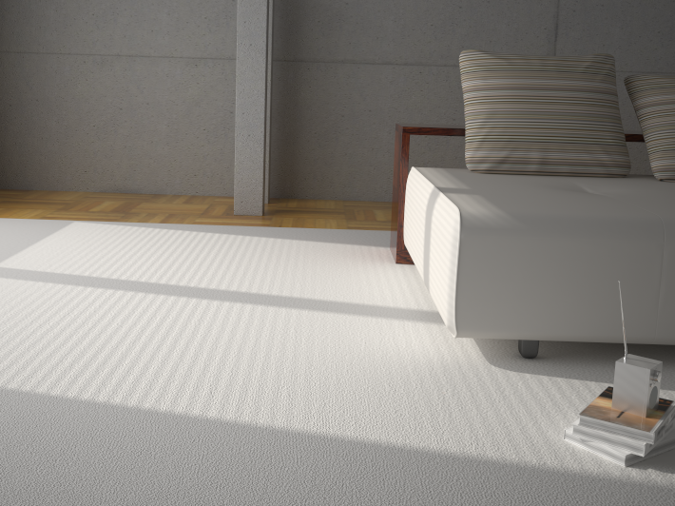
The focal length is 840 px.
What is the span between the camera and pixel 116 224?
17.2ft

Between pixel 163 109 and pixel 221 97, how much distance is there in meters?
0.48

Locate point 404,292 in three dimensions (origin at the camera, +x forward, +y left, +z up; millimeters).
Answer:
(3816, -302, -177)

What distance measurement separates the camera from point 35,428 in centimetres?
221

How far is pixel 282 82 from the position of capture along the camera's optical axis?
657 cm

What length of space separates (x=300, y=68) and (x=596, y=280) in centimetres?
421

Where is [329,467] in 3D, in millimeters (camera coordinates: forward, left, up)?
(2061, 20, -518)

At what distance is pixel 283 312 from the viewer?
11.2ft

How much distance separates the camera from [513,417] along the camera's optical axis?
2.43 metres

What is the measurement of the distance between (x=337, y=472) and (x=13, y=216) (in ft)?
13.4

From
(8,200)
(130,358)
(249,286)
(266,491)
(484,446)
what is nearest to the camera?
(266,491)

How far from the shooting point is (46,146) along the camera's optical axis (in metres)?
6.64

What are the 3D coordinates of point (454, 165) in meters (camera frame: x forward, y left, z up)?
(6.72, -0.94, 0.70)

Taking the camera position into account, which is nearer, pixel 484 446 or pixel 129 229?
pixel 484 446

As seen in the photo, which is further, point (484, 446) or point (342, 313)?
point (342, 313)

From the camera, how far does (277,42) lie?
6.50 meters

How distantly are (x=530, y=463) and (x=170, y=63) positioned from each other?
16.9ft

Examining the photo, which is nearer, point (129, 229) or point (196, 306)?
point (196, 306)

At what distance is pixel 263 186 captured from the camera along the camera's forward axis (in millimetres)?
5838

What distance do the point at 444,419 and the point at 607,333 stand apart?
2.56 ft

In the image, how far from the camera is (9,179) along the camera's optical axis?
668cm

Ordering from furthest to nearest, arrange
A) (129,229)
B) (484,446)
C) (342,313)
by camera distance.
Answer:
(129,229)
(342,313)
(484,446)

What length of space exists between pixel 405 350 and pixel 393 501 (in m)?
1.10
